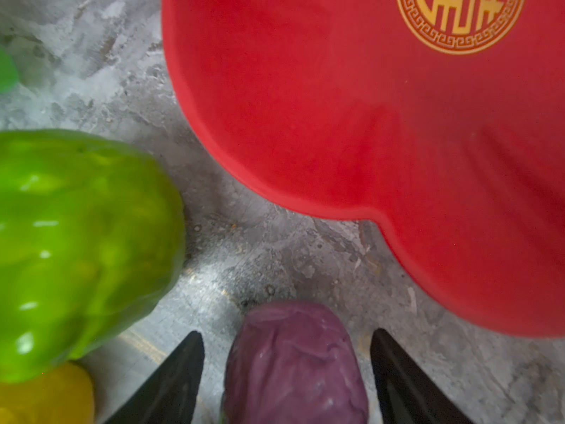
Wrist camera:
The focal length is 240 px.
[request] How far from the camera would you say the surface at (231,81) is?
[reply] About 7.1 cm
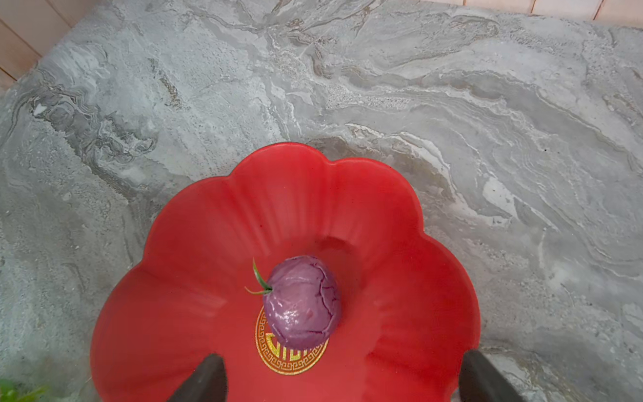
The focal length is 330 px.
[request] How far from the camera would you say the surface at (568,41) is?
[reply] About 30.9 cm
